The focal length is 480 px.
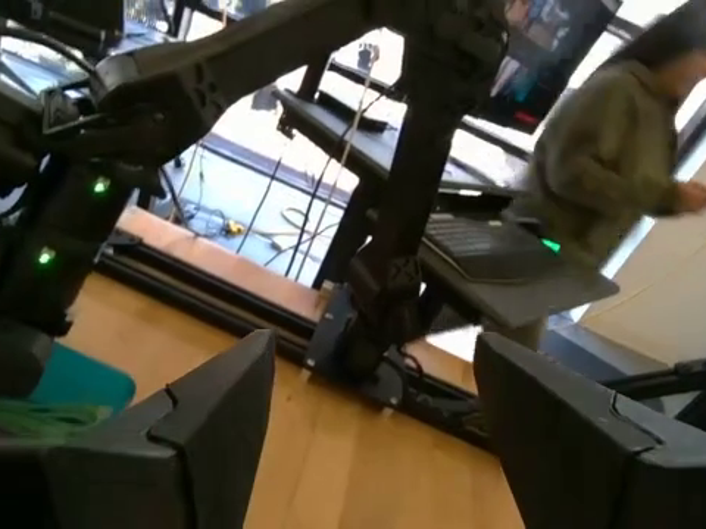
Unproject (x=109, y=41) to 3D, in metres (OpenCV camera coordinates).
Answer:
(-0.887, -0.812, 1.684)

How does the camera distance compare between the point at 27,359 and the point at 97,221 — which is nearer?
the point at 27,359

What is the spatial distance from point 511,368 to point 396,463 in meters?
0.462

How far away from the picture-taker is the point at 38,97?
0.979 ft

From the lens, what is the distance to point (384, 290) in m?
0.502

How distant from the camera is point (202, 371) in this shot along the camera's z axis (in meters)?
0.081

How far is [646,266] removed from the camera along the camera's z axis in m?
3.069

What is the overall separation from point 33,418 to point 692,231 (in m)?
3.423

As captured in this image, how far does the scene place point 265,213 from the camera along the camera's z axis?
9.292 feet

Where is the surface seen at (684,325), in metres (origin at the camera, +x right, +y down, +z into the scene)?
(2.090, 0.386, 3.082)

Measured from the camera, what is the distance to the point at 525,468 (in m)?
0.085

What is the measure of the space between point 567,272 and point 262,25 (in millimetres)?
981

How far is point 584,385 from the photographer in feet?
0.260

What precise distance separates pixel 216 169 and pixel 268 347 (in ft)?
10.329

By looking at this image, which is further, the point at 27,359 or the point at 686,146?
the point at 686,146

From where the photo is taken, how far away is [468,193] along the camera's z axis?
3.706ft

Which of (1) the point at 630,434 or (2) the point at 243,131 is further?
(2) the point at 243,131
